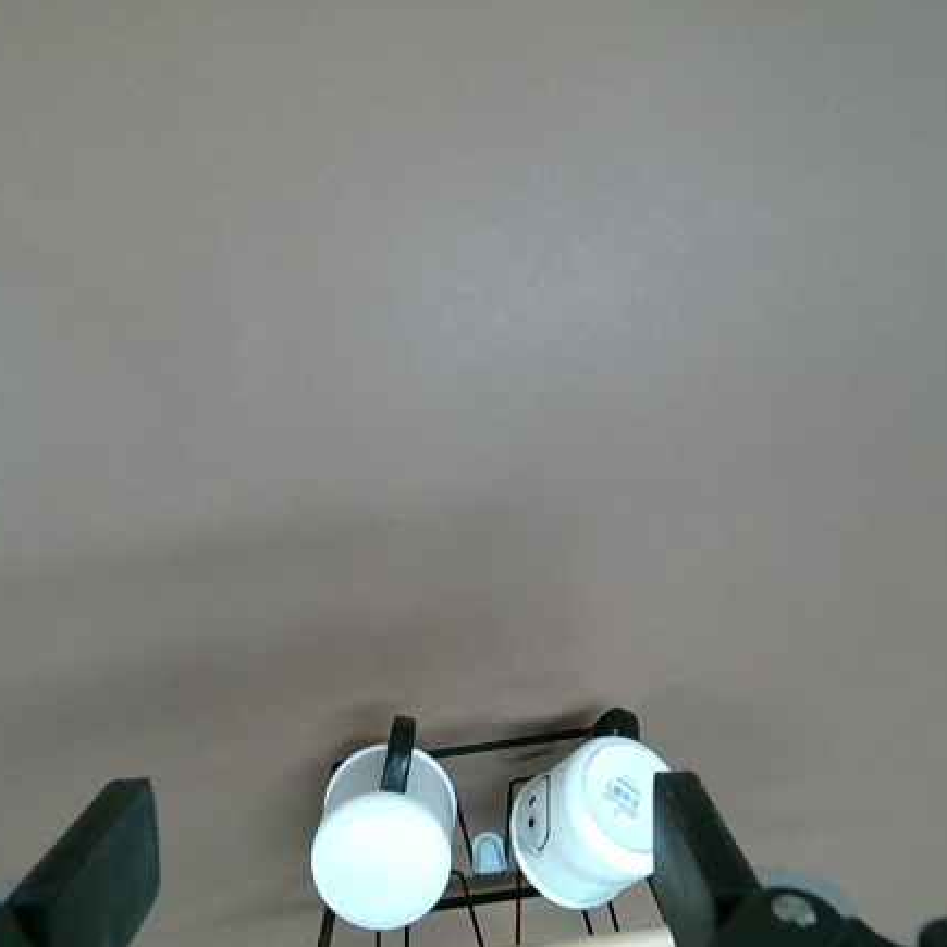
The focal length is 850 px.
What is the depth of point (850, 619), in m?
0.656
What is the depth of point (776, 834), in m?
0.678
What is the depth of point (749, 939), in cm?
9.9
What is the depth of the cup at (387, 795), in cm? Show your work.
Physical size: about 12.6 cm
Edge pixels: (374, 927), (395, 719)
Apparent size = sqrt((395 - 374)^2 + (927 - 719)^2) = 209 px
Depth = focal length * physical size / apparent size = 850 * 12.6 / 209 = 51.2 cm
